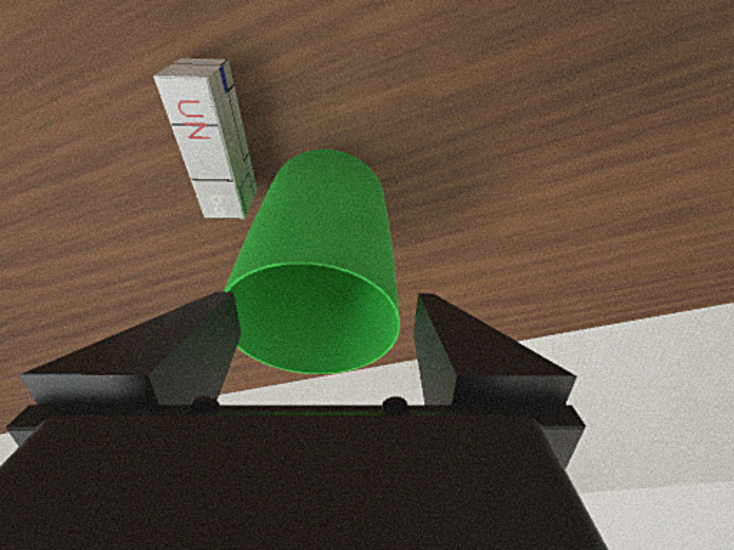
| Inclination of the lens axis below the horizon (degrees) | 46 |
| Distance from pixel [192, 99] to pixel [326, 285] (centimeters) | 12 |
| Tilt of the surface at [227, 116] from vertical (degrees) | 0 |
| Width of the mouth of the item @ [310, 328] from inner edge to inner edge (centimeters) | 8 |
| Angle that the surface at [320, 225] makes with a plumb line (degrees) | 1 |
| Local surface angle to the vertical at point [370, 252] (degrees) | 0 |
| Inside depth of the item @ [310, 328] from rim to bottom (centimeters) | 10 |
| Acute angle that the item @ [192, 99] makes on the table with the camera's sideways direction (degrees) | 88 |
